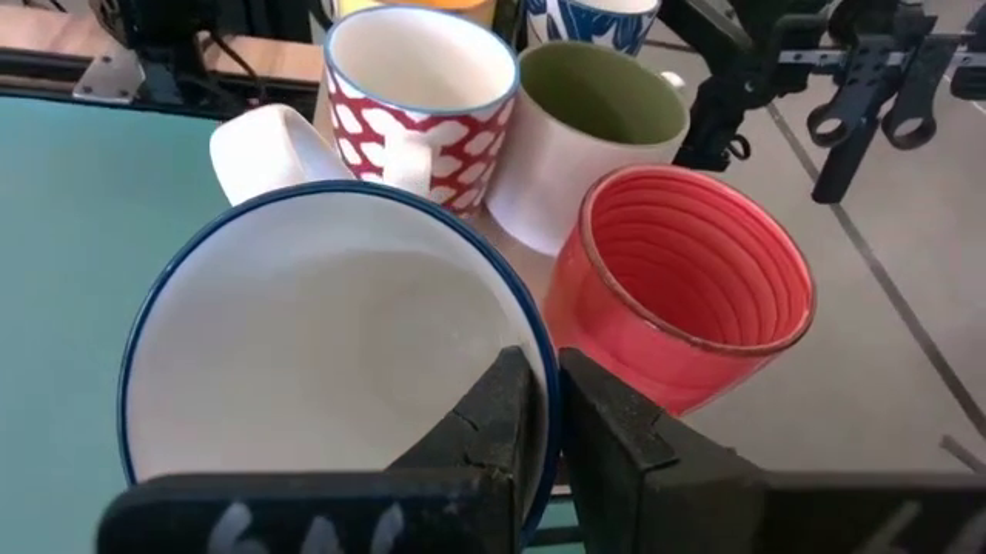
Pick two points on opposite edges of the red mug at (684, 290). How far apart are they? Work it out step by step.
True size ~ 7.7 cm
Edges: (574, 225), (785, 350)
Size in the image = sqrt((785 - 574)**2 + (350 - 225)**2) = 245 px
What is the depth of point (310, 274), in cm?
12.0
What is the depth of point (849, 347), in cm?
175.8
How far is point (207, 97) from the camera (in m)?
0.51
